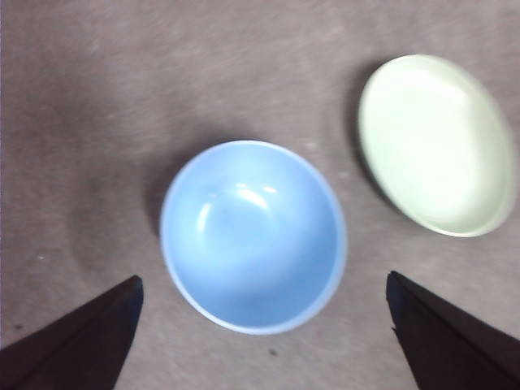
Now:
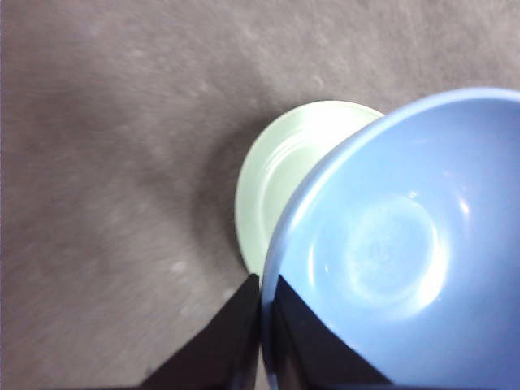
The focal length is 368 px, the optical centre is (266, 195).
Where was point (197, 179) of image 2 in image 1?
[331, 90]
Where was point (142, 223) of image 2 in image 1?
[293, 108]
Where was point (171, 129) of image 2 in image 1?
[319, 52]
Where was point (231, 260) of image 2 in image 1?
[349, 152]
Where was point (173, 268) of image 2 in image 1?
[310, 145]
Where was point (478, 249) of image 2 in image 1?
out of view
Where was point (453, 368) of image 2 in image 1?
out of view
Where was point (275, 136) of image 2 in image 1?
[393, 72]
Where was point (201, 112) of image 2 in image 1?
[339, 46]
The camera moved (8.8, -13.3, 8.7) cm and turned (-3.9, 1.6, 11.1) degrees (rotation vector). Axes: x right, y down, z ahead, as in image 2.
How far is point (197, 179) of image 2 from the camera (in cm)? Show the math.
Same point in image 1: (331, 90)
Lens distortion: small
Corrected for the turn = (331, 90) rotated by (3.9, -1.6, -11.1) degrees = (298, 53)
Disparity in y = 53 - 179 = -126 px
Pixels from centre = 53 - 195 = -142 px
Depth = (focal length * move down - pixels from centre * move ahead) / disparity = (368 * (-13.3) - (-142) * 8.7) / (-126) = (-4894.4 - (-1235.4)) / (-126) = -3659 / (-126) = 29.0 cm
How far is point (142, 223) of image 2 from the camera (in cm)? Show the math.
Same point in image 1: (293, 108)
Lens distortion: small
Corrected for the turn = (293, 108) rotated by (3.9, -1.6, -11.1) degrees = (263, 79)
Disparity in y = 79 - 223 = -144 px
Pixels from centre = 79 - 195 = -116 px
Depth = (focal length * move down - pixels from centre * move ahead) / disparity = (368 * (-13.3) - (-116) * 8.7) / (-144) = (-4894.4 - (-1009.2)) / (-144) = -3885.2 / (-144) = 27.0 cm
